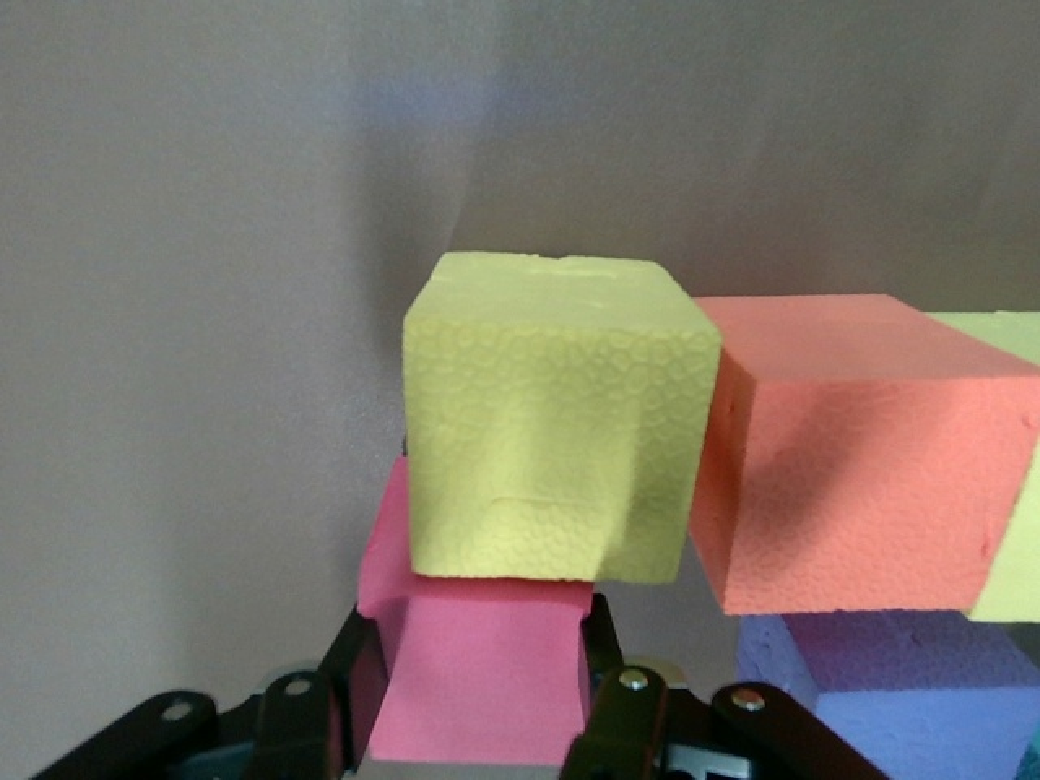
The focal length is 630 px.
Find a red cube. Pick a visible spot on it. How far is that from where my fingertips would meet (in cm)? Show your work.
Where the fingertips would meet: pixel (482, 621), depth ≈ 16.4 cm
Red cube: pixel (480, 660), depth ≈ 14.4 cm
Ahead = object depth - fingertip depth = 14.4 - 16.4 = -2.0 cm
Right of the fingertips ≈ 0.1 cm
Down from the fingertips ≈ 0.2 cm
Total distance = sqrt(ahead^2 + right^2 + down^2) = sqrt((-2.0)^2 + 0.1^2 + 0.2^2) = 2.0 cm
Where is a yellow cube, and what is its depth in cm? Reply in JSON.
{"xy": [553, 423], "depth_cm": 12.1}
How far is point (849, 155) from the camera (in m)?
0.162
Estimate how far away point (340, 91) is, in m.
0.155
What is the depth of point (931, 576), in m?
0.138
